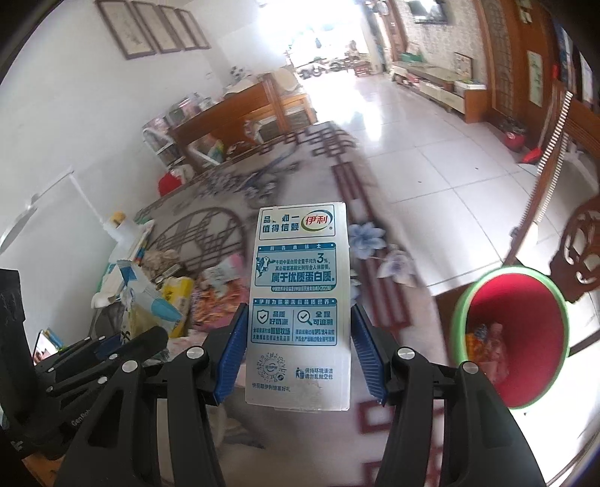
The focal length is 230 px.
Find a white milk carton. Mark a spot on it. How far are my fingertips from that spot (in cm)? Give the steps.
Where the fingertips would meet: pixel (302, 316), depth ~ 12.9 cm
White milk carton: pixel (300, 300), depth ~ 10.9 cm
Forward = object depth - fingertip depth = 10.9 - 12.9 = -2.0 cm
Right of the fingertips ~ -0.1 cm
Down from the fingertips ~ -1.4 cm
Distance = sqrt(forward**2 + right**2 + down**2) = sqrt((-2.0)**2 + (-0.1)**2 + (-1.4)**2) = 2.4 cm
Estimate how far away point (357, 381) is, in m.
0.213
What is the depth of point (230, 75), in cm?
254.1
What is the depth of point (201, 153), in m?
0.747
